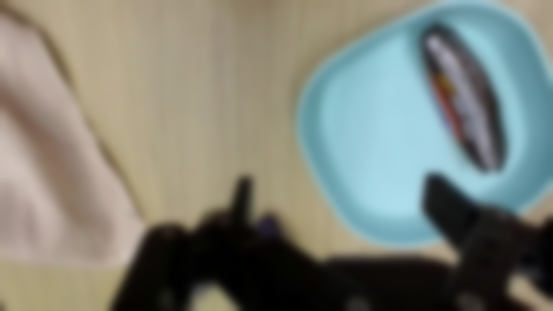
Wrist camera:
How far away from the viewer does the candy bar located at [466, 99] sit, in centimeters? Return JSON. {"result_cm": 23.8}
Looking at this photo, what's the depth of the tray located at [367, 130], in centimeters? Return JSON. {"result_cm": 28.5}
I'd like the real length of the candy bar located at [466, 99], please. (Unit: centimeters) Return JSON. {"result_cm": 13.0}
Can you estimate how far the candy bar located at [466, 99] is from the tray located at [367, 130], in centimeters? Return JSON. {"result_cm": 8.0}
